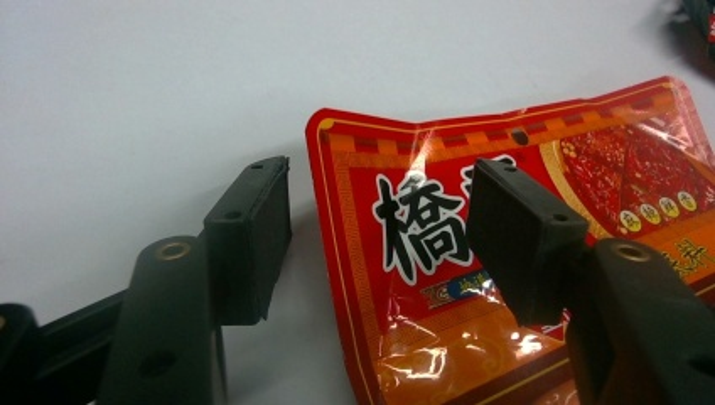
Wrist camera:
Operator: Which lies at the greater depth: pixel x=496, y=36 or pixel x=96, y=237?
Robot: Pixel x=496, y=36 sits farther back.
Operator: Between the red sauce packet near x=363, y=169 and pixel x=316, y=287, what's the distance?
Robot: Straight line: 0.036 metres.
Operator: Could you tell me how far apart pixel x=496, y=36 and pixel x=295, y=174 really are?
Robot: 0.134 metres
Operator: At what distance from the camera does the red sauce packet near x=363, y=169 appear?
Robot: Roughly 0.105 metres from the viewpoint.
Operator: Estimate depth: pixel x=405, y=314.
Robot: Looks like 0.097 metres.
